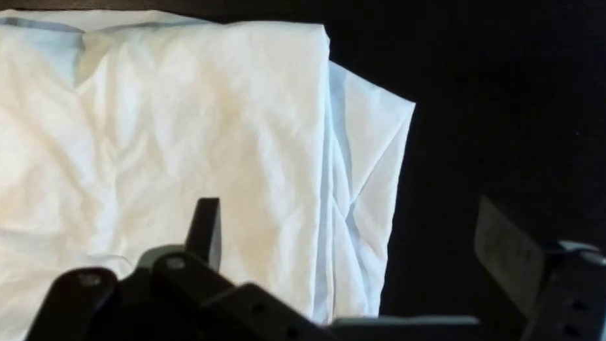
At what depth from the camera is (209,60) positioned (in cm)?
31.7

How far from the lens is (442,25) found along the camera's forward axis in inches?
12.80

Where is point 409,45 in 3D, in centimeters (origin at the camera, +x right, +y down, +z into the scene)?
(7.1, -8.5, 32.9)

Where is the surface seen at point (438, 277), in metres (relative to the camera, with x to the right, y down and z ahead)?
(0.102, 0.081, 0.379)

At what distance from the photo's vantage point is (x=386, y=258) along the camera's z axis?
36.9 centimetres

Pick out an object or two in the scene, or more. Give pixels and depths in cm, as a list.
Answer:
- towel (102, 176): 33.9 cm

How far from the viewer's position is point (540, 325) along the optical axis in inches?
3.55

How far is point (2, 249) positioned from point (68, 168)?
0.281 feet

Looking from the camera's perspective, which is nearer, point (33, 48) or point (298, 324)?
point (298, 324)

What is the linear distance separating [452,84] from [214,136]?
16.7 centimetres

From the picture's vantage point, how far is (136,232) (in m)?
0.349

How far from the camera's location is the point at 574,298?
99mm

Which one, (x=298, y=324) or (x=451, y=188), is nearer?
(x=298, y=324)

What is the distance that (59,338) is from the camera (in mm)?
87

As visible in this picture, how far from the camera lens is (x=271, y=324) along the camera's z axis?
3.44 inches

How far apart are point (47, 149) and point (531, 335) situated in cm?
33.3

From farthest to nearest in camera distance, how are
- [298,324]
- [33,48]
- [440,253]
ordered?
[440,253], [33,48], [298,324]

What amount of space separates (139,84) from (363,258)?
20.5 cm
